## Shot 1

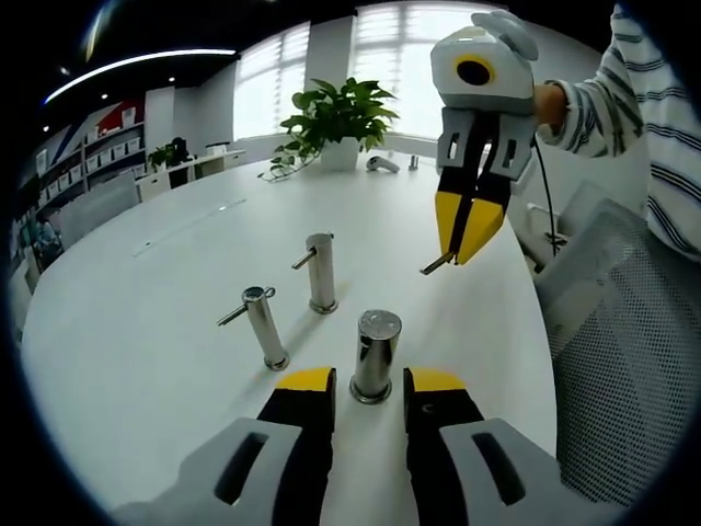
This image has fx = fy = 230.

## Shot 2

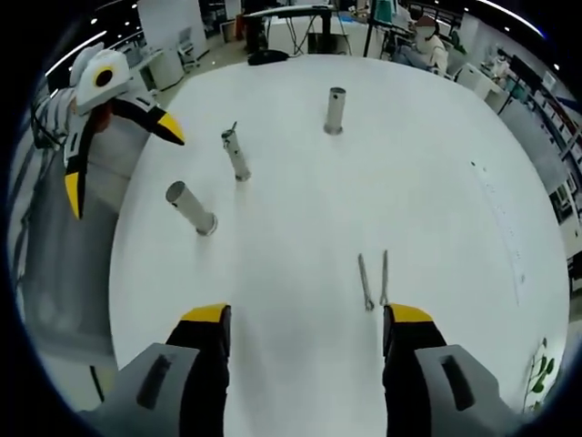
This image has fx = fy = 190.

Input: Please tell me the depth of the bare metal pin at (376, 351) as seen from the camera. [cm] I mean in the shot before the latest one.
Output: 10.1
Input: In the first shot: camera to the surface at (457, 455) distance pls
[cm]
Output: 4.4
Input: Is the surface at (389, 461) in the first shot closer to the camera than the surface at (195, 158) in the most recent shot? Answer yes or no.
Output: Yes
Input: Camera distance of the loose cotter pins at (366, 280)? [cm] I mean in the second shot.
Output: 16.0
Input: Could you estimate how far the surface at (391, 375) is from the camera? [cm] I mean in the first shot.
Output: 14.7
